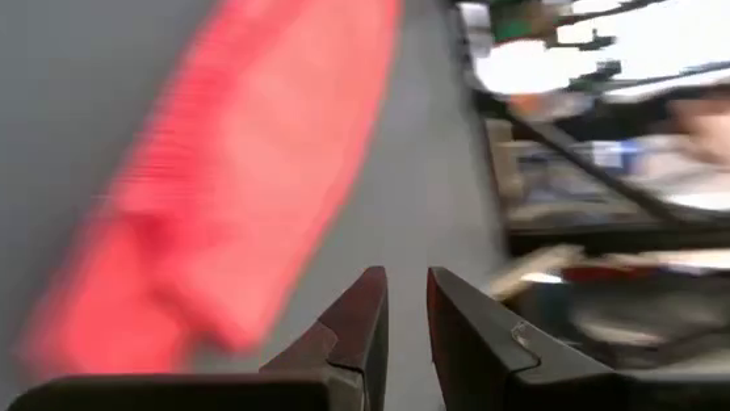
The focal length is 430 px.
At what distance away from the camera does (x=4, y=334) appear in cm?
13.2

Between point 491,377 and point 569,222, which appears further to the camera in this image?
point 569,222

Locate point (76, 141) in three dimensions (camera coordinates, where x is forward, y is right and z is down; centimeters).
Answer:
(15.6, -10.6, -2.4)

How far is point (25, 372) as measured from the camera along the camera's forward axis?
0.136 meters

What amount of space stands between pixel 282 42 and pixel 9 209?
15.6cm

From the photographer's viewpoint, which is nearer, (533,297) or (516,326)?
(516,326)

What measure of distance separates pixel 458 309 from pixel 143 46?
0.176 m

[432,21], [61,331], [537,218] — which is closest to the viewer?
[61,331]

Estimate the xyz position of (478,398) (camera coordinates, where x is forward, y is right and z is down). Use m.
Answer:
(0.070, 0.019, 0.032)

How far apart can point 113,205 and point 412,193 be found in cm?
26.4

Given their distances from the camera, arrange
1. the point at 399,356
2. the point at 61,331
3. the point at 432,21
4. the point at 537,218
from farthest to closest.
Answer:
the point at 537,218 → the point at 432,21 → the point at 399,356 → the point at 61,331

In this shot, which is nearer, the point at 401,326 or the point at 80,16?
the point at 80,16

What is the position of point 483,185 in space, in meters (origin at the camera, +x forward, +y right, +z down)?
(0.566, 0.158, -0.026)

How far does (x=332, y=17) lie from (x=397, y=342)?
244 millimetres

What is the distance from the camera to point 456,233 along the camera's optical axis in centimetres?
46.6

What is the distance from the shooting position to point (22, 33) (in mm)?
144

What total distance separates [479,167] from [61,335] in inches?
19.51

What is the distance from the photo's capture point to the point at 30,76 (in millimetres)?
145

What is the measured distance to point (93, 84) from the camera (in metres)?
0.163

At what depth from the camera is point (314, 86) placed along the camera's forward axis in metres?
0.263

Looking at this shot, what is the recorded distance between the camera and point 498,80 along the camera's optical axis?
555 mm

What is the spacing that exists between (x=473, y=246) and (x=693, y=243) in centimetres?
28.9

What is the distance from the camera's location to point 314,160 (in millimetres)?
256
